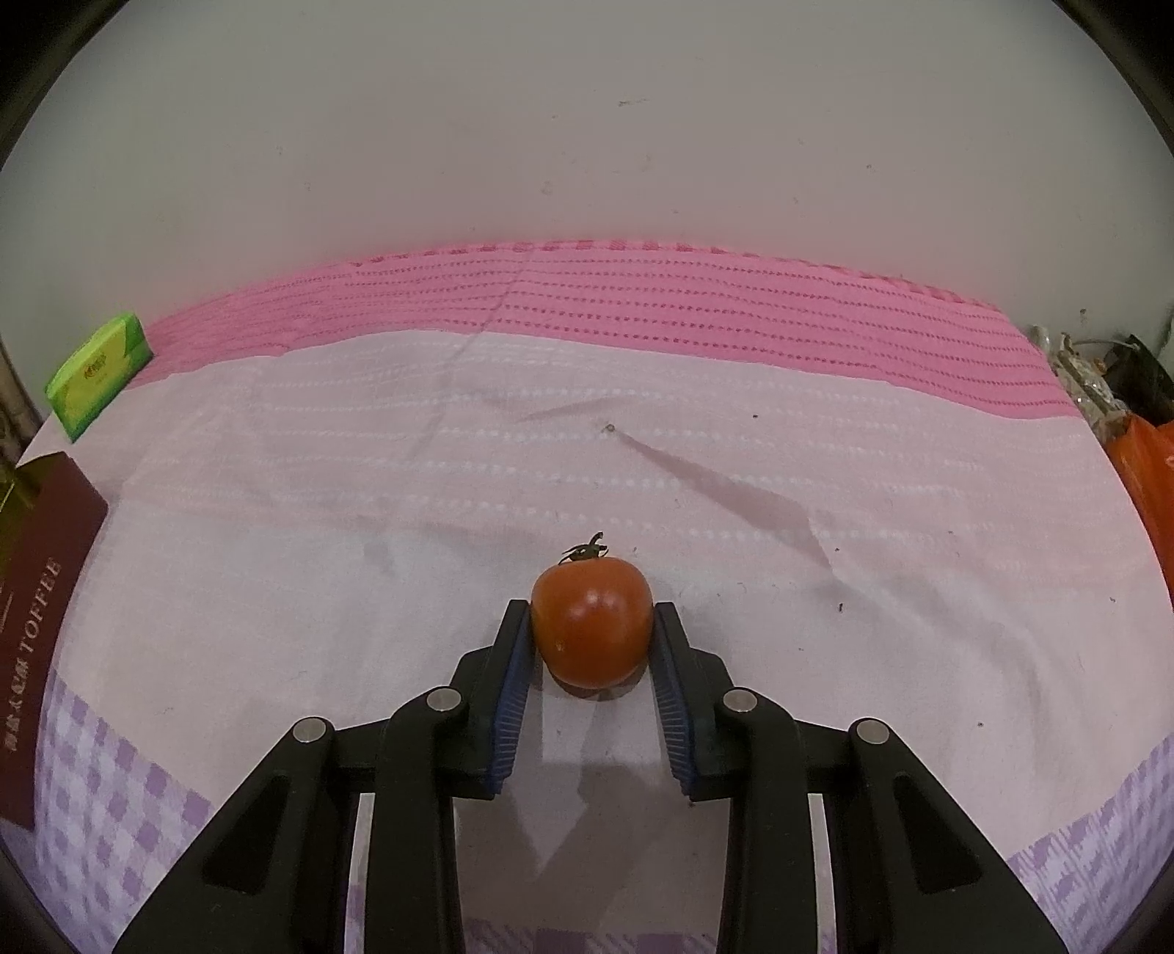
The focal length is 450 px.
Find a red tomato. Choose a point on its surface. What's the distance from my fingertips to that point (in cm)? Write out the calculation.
Where the fingertips would meet: at (593, 622), depth ≈ 12.9 cm
Red tomato: at (593, 601), depth ≈ 10.2 cm
Forward = object depth − fingertip depth = 10.2 − 12.9 = -2.7 cm
Right of the fingertips ≈ 0.0 cm
Down from the fingertips ≈ -1.3 cm
Straight-line distance = √(forward² + right² + down²) = √((-2.7)² + 0.0² + (-1.3)²) = 3.0 cm
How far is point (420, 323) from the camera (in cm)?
24.2
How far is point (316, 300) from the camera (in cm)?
28.6
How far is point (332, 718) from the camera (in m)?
0.11
